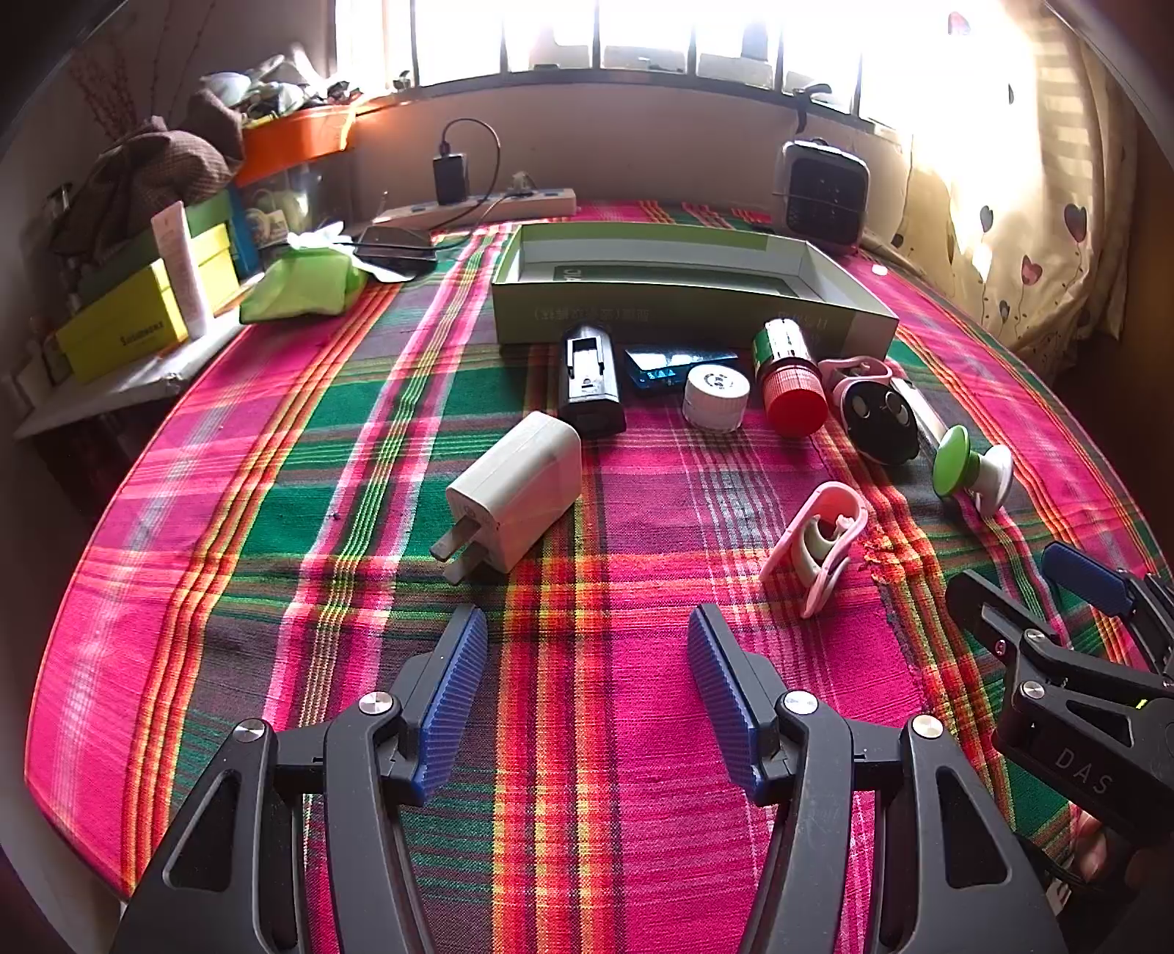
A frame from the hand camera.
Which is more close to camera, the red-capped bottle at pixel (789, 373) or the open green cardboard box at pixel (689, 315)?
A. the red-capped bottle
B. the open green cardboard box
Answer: A.
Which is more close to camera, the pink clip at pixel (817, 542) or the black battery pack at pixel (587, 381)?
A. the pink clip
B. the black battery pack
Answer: A.
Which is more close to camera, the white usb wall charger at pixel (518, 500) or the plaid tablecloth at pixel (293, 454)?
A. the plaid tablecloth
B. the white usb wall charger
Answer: B.
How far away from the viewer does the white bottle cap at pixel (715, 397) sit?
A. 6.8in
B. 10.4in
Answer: A.
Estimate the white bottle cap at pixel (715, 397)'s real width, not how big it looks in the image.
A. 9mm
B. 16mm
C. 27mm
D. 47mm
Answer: C.
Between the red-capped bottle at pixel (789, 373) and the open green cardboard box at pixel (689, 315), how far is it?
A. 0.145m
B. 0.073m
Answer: B.
